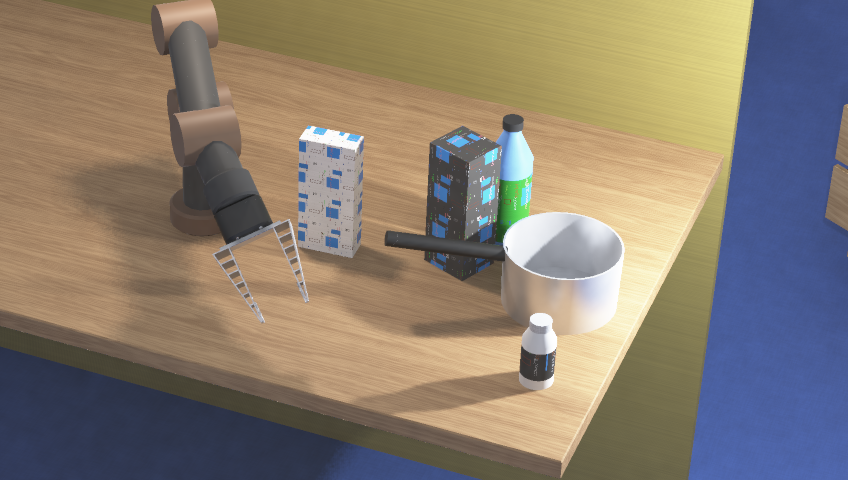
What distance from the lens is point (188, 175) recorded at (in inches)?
126.83

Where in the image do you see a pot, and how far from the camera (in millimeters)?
(550, 256), 3206 millimeters

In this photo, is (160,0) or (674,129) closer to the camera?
(674,129)

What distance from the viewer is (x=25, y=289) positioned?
3.12 metres

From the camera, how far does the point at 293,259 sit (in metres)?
2.95

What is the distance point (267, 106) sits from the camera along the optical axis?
357.1cm

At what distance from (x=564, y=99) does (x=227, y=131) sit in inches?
29.69

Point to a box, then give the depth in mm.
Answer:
(330, 191), 3169 mm

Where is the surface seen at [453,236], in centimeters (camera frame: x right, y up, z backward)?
(4.2, 0.5, -315.6)

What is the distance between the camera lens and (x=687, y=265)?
143.19 inches

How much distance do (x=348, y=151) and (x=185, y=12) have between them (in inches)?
12.16

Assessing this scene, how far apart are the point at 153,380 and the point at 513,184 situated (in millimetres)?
1262

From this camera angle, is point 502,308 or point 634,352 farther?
point 634,352

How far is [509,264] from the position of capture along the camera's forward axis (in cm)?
307.4

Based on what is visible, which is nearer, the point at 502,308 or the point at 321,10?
the point at 502,308

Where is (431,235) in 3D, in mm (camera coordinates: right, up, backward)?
(11, 6, -3190)

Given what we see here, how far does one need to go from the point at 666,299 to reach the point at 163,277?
93.7 cm

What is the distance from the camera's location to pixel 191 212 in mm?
3241

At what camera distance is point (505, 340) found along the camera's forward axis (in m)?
3.07
